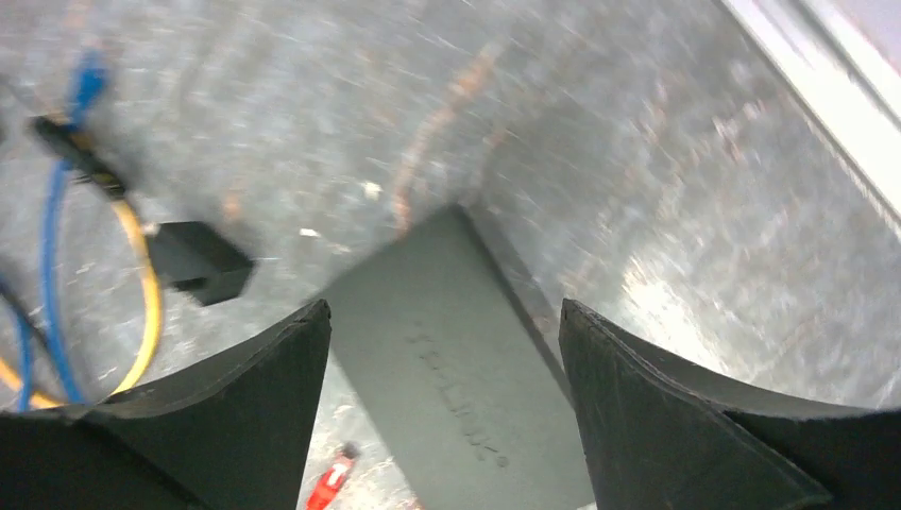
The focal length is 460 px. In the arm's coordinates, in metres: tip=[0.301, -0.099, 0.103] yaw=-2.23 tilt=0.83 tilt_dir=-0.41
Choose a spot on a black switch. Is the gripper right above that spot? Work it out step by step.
Black switch: pixel (468, 404)
Going straight down, the gripper lands at: (492, 275)
Offset right in the image ~ -0.013 m
Offset up in the image ~ -0.068 m
Image right, in the arm's axes = (cos(yaw), sin(yaw)) = (cos(-2.23), sin(-2.23)) = (-0.612, -0.790)
Image up, in the arm's axes = (-sin(yaw), cos(yaw)) = (0.790, -0.612)
Move = offset right * image right + offset up * image up = -0.013 * (-0.612, -0.790) + (-0.068) * (0.790, -0.612) = (-0.046, 0.052) m
Target = tip + move = (0.301, -0.099) + (-0.046, 0.052) = (0.255, -0.047) m
Length of the move = sqrt((-0.046)**2 + 0.052**2) = 0.069 m
Lined up (within 0.02 m)? 0.069 >= 0.02, so no
